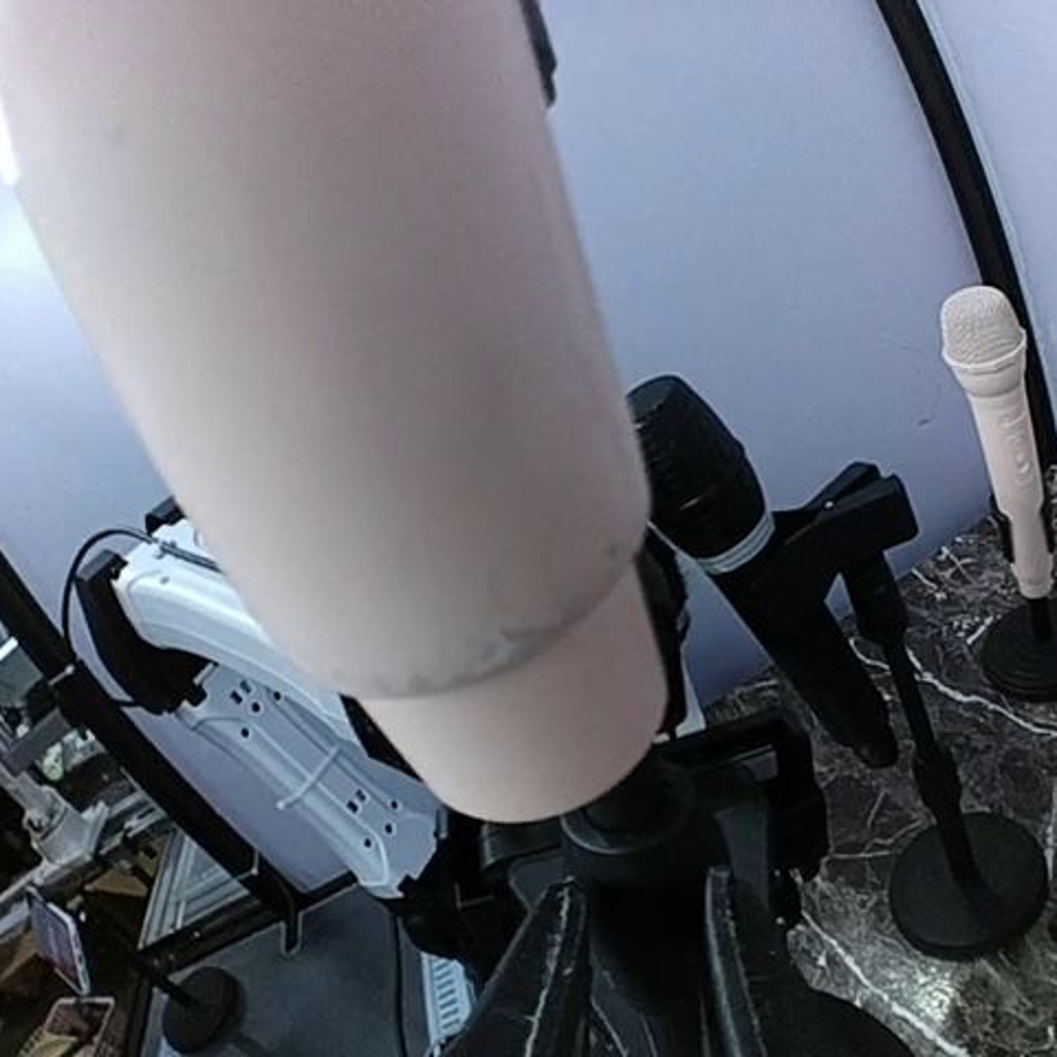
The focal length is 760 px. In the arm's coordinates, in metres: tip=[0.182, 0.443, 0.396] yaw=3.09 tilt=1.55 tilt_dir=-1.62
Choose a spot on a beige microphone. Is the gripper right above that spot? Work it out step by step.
Beige microphone: pixel (298, 208)
Going straight down, the gripper lands at: (671, 945)
Gap right in the picture ~ 0.020 m (measured parallel to the ground, though from here the point appears left of the landing spot)
Gap up in the picture ~ -0.026 m (measured parallel to the ground, though from here the point appears above the landing spot)
Picture right, in the arm's axes = (cos(yaw), sin(yaw)) = (cos(3.09), sin(3.09)) = (-0.999, 0.052)
Picture up, in the arm's axes = (-sin(yaw), cos(yaw)) = (-0.052, -0.999)
Move = gap right * picture right + gap up * picture up = 0.020 * (-0.999, 0.052) + (-0.026) * (-0.052, -0.999) = (-0.019, 0.027) m
New position = tip + move = (0.182, 0.443) + (-0.019, 0.027) = (0.163, 0.470) m
Distance to move = sqrt((-0.019)**2 + 0.027**2) = 0.033 m
Lined up (within 0.02 m)? 0.033 >= 0.02, so no
